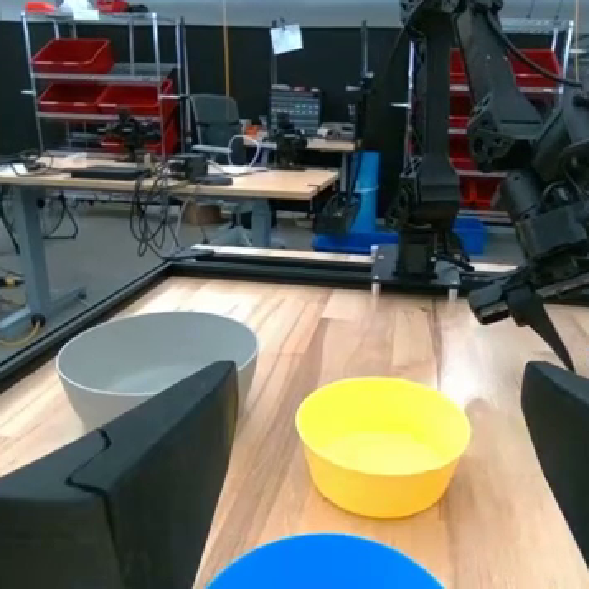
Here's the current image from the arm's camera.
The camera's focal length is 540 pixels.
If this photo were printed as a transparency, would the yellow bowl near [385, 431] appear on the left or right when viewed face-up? Right
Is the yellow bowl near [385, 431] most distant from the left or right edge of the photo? Left
